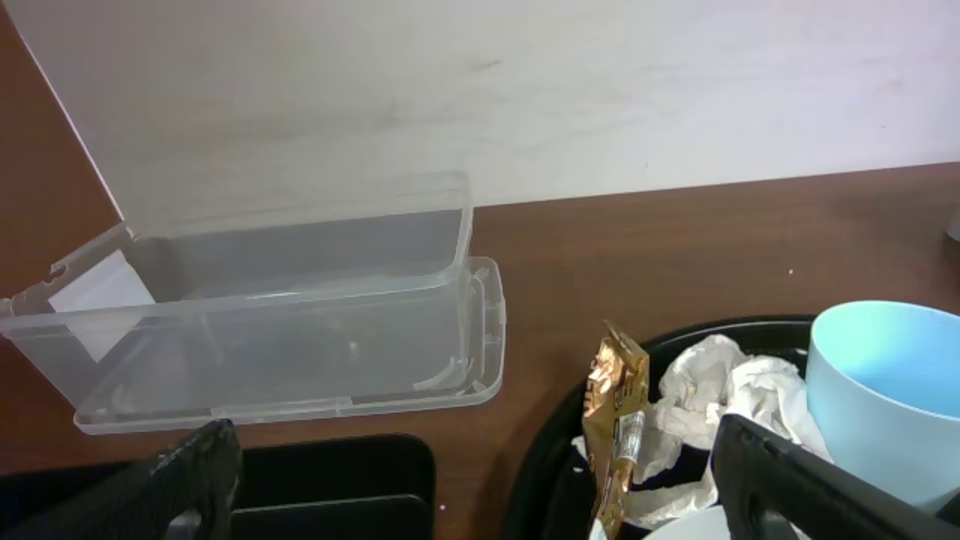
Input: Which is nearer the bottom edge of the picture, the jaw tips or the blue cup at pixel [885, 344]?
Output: The jaw tips.
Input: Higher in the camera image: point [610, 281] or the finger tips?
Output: Point [610, 281].
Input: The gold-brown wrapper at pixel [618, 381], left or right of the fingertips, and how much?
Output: 7.9cm to the right.
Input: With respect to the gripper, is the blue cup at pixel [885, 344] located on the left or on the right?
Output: Right.
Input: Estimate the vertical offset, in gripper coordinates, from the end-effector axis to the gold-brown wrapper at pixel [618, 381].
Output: 10.9cm down.
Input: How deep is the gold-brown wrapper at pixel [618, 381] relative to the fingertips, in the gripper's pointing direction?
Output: Roughly 15.4cm.
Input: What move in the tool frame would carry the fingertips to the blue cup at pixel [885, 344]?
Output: 20.3cm to the right, 6.7cm down and 13.1cm forward.
